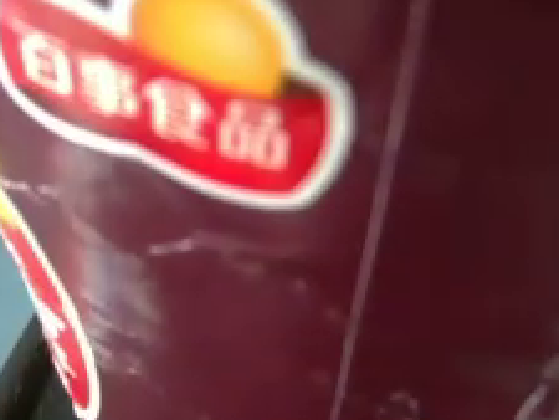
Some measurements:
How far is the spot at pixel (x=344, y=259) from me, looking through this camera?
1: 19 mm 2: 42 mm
2
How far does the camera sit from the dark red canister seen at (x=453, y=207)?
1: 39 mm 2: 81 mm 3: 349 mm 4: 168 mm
1
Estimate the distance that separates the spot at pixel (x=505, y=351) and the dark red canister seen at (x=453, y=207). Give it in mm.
12 mm
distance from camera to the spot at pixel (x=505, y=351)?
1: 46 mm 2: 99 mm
1
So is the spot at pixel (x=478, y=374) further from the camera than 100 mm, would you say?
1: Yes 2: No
2
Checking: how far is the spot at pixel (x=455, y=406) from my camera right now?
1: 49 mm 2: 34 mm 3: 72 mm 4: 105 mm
1
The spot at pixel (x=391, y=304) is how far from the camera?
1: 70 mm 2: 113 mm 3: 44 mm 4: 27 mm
3
